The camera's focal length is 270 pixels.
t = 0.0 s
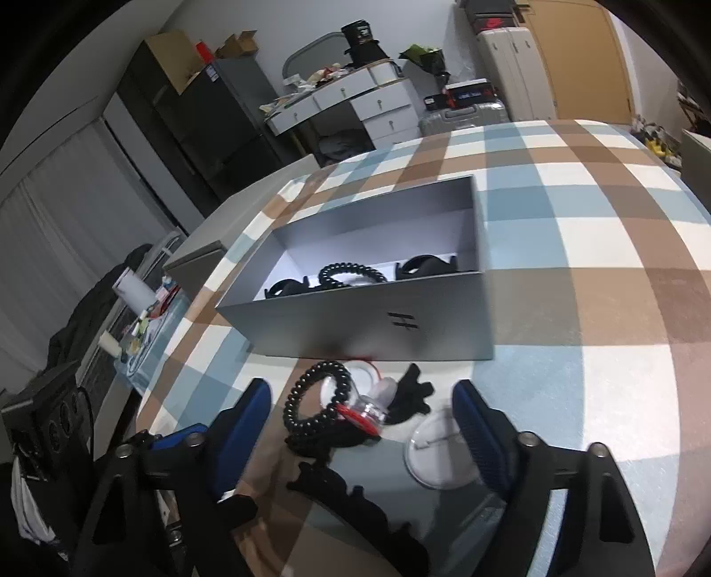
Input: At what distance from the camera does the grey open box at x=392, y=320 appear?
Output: Looks like 5.2 inches.
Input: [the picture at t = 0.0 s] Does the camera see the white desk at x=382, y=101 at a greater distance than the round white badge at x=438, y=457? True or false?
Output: true
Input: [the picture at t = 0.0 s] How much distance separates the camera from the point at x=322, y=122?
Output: I'd estimate 70.9 inches.
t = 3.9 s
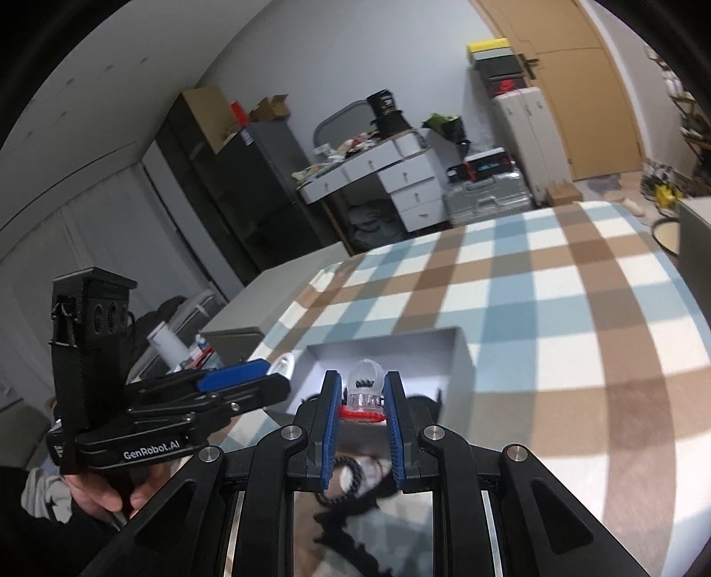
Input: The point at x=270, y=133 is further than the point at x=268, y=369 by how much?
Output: Around 62.2 inches deeper.
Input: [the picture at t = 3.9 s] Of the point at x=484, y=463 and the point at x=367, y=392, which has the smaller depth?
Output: Should be the point at x=484, y=463.
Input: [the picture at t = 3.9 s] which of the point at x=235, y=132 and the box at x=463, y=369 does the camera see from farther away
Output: The point at x=235, y=132.
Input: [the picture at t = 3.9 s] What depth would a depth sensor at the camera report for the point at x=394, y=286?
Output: The depth is 18.9 inches.
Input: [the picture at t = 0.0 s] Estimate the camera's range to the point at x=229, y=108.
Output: Looks like 55.1 inches.
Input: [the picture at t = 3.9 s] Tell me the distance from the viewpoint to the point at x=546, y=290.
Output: Estimated at 10.8 inches.
